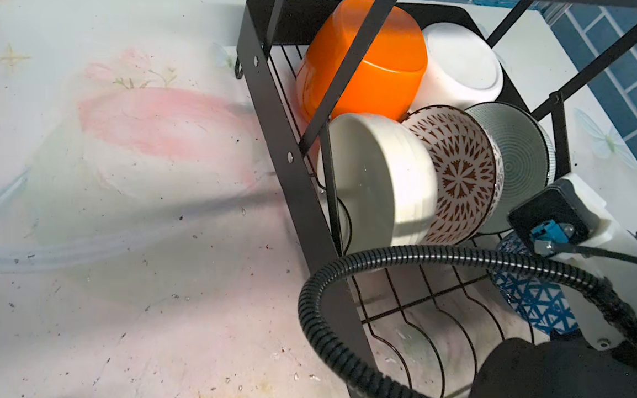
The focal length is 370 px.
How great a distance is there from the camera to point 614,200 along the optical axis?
0.530 meters

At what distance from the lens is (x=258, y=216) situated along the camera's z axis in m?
0.326

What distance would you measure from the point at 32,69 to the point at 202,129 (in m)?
0.151

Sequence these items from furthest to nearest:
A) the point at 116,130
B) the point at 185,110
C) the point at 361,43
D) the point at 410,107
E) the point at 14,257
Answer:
the point at 410,107 → the point at 185,110 → the point at 116,130 → the point at 14,257 → the point at 361,43

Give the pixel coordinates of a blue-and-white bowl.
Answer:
[532,303]

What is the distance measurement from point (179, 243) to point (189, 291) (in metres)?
0.038

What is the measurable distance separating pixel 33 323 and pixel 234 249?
14.5 centimetres

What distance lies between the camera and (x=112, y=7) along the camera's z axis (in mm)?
368

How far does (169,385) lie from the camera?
0.248 metres

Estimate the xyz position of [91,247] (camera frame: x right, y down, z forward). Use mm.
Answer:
(-172, 35, 267)

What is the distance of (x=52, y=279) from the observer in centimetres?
24.9

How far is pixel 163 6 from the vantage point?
39.2cm

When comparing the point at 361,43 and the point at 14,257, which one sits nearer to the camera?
the point at 361,43

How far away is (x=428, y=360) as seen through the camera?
32.5cm

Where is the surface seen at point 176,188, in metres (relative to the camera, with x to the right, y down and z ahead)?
(-0.123, -0.007, 0.310)

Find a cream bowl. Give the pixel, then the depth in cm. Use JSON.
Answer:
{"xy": [382, 175], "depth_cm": 24.6}

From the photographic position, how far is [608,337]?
20.4 centimetres

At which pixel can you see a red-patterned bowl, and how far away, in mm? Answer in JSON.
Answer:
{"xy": [458, 169], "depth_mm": 307}

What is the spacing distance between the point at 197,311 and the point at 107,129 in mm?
168

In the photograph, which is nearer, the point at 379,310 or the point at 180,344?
the point at 180,344
